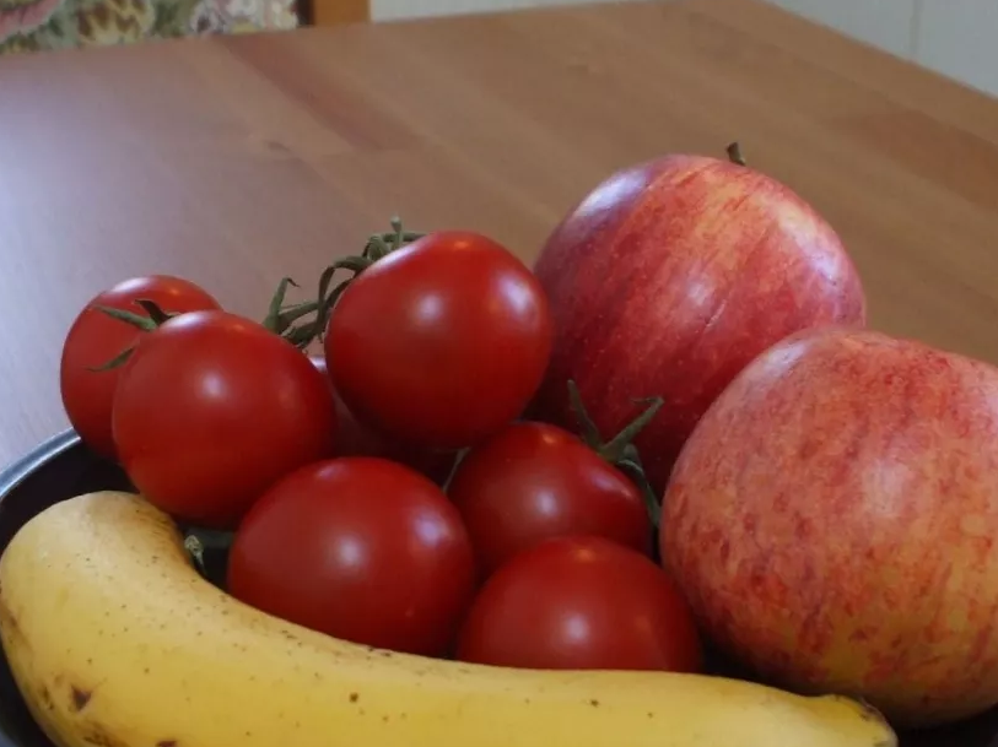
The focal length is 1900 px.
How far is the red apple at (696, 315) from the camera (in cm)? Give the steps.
Opposite edges: (533, 413), (799, 196)
True size ~ 11.1 cm
Apparent size = sqrt((799 - 533)**2 + (413 - 196)**2) = 343 px
Depth = focal length * true size / apparent size = 1900 * 11.1 / 343 = 61.5 cm
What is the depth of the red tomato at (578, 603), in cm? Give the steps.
Opposite edges: (459, 634), (699, 639)
True size ~ 6.2 cm
Apparent size = sqrt((699 - 459)**2 + (639 - 634)**2) = 240 px
Depth = focal length * true size / apparent size = 1900 * 6.2 / 240 = 49.1 cm
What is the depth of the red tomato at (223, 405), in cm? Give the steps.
Opposite edges: (111, 419), (334, 419)
True size ~ 6.4 cm
Apparent size = 334 - 111 = 223 px
Depth = focal length * true size / apparent size = 1900 * 6.4 / 223 = 54.5 cm
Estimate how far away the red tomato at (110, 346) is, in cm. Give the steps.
Opposite edges: (197, 284), (84, 443)
True size ~ 6.2 cm
Apparent size = sqrt((197 - 84)**2 + (443 - 284)**2) = 195 px
Depth = focal length * true size / apparent size = 1900 * 6.2 / 195 = 60.4 cm
